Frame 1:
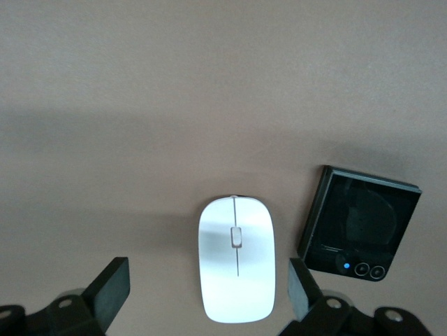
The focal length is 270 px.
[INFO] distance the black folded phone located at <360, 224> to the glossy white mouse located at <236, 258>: 9.6cm
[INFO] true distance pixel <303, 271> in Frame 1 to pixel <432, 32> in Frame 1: 18.7cm
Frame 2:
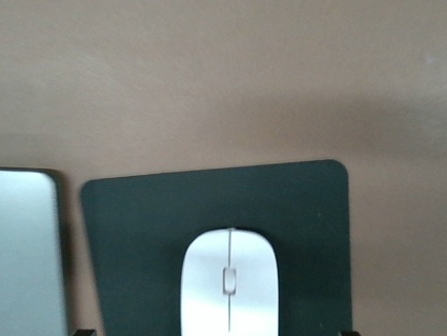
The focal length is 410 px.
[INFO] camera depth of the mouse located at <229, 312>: 23.6cm
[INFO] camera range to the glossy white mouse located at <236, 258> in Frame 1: 19.8cm
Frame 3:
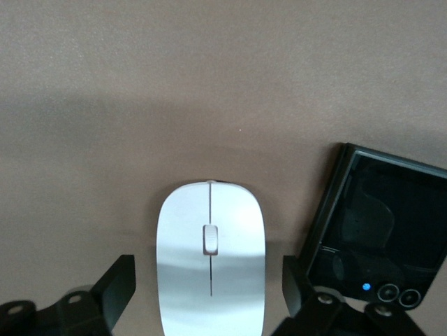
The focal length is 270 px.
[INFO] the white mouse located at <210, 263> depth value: 13.6cm
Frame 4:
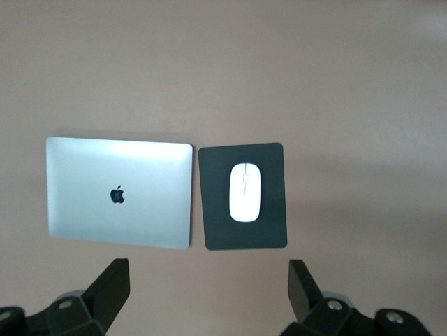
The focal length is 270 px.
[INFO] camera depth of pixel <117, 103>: 53.6cm
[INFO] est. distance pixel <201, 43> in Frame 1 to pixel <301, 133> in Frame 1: 9.6cm
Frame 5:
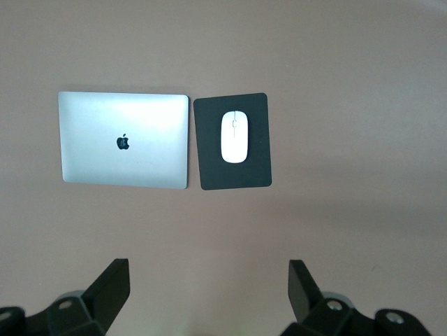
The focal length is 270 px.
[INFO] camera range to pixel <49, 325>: 9.5cm
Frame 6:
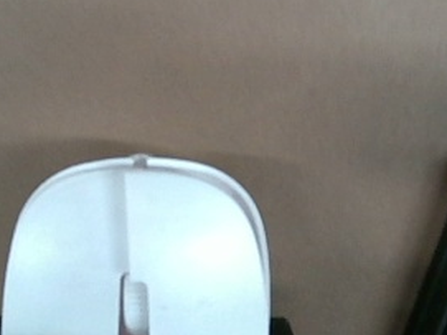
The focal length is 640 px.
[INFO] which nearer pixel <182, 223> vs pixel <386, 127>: pixel <182, 223>
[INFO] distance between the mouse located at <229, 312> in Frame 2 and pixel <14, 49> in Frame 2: 19.6cm
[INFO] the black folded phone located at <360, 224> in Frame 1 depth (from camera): 20.3cm
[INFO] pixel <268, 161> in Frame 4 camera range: 52.1cm
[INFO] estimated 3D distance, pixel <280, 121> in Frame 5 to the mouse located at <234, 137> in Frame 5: 11.0cm
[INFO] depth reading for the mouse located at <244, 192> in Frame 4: 51.5cm
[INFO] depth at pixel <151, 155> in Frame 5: 62.4cm
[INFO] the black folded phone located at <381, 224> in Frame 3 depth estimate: 14.0cm
